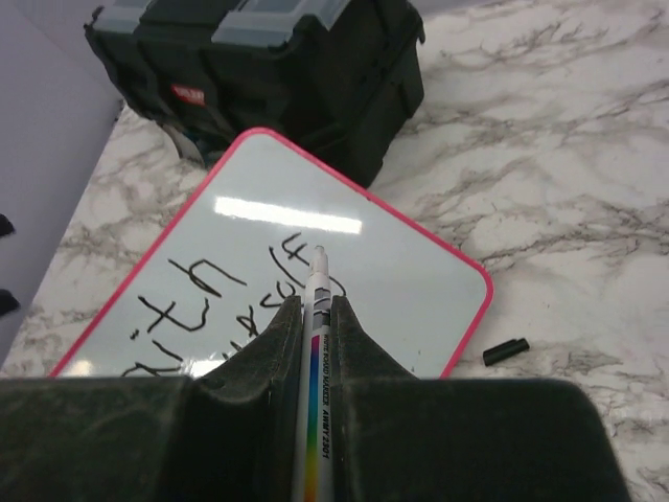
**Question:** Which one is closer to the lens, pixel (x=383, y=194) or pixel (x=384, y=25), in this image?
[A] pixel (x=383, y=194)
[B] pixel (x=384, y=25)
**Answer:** B

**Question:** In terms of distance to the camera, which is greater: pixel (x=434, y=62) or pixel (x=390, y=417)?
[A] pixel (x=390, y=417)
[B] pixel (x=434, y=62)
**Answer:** B

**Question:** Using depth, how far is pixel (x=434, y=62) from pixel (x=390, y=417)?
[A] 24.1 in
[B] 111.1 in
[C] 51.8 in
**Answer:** A

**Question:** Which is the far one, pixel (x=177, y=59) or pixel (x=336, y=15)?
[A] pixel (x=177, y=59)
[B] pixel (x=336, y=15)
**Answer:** A

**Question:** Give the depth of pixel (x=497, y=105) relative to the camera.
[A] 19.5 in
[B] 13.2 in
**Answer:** A

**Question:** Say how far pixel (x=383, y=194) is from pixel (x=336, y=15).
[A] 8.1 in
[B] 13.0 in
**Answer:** A

